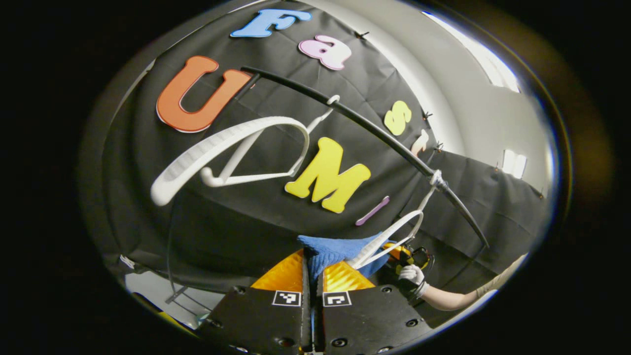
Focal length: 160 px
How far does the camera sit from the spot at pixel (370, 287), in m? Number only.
0.074

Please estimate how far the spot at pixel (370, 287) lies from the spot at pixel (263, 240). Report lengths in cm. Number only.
65.1

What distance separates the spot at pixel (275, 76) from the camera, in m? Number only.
0.214

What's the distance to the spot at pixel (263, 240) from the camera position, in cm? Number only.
63.0

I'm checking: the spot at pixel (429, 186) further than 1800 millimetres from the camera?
no

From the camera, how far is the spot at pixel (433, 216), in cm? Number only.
83.0

